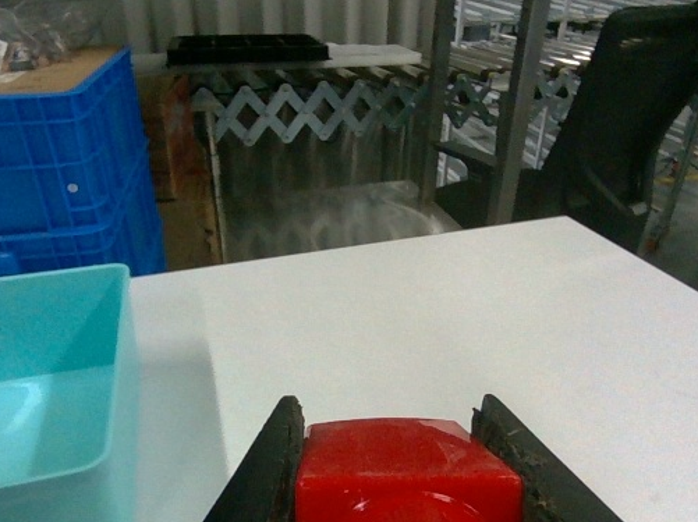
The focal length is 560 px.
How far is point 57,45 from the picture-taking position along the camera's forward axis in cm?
84.4

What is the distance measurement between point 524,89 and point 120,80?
725 mm

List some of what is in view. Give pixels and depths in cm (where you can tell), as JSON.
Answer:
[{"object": "red block", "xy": [404, 508], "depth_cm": 7.1}, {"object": "shelf", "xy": [507, 78]}, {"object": "black chair", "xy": [641, 106]}, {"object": "blue box", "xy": [6, 384], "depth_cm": 47.6}]

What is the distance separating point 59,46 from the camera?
0.845m

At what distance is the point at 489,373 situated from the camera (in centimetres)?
52.6

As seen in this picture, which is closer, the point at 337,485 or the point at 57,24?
the point at 337,485

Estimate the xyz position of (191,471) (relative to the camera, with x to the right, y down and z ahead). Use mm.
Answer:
(-117, 156, 402)

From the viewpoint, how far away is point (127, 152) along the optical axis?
2.773 ft

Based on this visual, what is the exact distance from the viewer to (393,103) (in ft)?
5.681

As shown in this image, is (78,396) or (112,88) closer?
(78,396)

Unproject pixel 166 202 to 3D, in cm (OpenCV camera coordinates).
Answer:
(-36.5, -11.5, 111.8)

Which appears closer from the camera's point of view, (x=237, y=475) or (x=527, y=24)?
(x=237, y=475)

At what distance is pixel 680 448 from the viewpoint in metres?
0.445

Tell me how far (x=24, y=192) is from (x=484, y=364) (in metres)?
0.542

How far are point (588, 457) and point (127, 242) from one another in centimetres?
64.0

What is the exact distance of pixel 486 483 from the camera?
7.5 centimetres

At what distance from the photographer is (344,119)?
1680 millimetres

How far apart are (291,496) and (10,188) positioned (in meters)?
0.686
